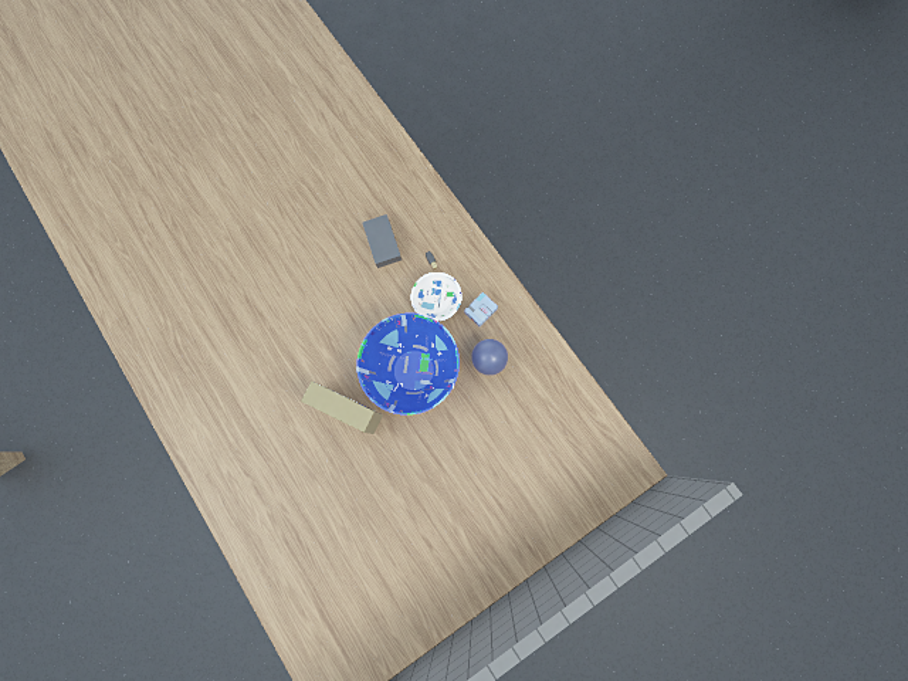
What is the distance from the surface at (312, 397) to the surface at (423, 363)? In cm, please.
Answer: Approx. 21.1 cm.
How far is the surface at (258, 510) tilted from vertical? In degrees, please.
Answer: Approx. 90 deg.
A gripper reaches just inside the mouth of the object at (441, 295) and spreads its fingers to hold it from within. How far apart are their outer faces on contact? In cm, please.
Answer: Approx. 8.8 cm.
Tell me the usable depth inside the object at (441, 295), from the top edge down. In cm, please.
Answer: Approx. 3.2 cm.
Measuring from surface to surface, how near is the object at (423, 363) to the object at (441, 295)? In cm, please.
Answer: Approx. 2.3 cm.
